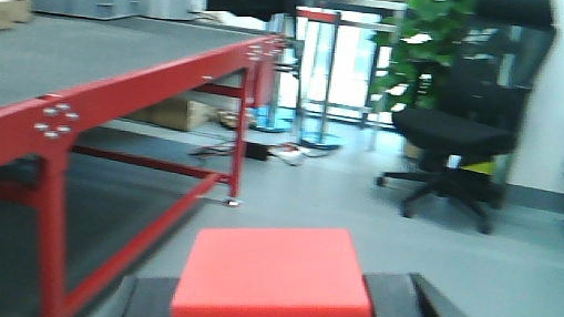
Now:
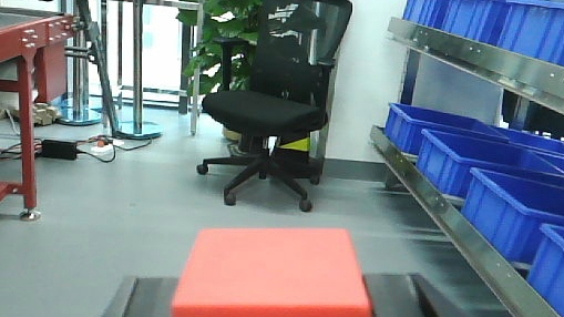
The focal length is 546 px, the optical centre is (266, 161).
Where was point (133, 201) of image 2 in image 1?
[316, 201]
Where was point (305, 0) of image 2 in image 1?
[504, 25]
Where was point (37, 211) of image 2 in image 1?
[238, 199]
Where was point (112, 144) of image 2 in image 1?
[299, 151]
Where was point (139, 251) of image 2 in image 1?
hidden
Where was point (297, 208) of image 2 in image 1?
[474, 229]
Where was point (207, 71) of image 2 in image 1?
[391, 90]
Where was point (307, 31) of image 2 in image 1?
[502, 55]
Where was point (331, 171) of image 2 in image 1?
[515, 198]
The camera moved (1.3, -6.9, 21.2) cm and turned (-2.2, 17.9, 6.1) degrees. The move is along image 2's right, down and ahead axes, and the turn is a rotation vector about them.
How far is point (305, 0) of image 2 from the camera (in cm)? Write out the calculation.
Same point in image 1: (504, 25)
Lens distortion: small
Without the rotation = (504, 25) rotated by (2.2, -17.9, -6.1) degrees = (306, -1)
Parallax in x = 306 − 305 = 1 px, too small to triangulate
Estimated depth ≈ 287.2 cm
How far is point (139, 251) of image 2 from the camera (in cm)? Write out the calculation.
Same point in image 1: hidden, so can't triangulate
Estimated depth ≈ 214.0 cm
